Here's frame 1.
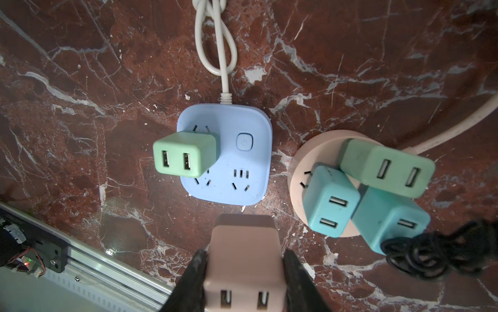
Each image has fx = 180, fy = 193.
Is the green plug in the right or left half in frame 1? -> right
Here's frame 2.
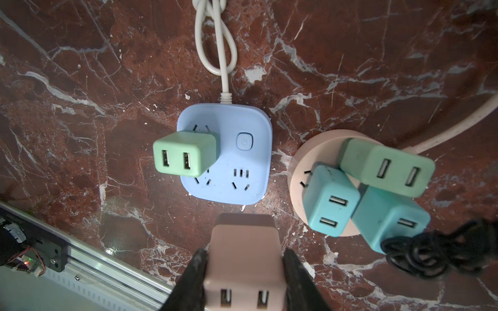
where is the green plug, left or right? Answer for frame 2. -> right
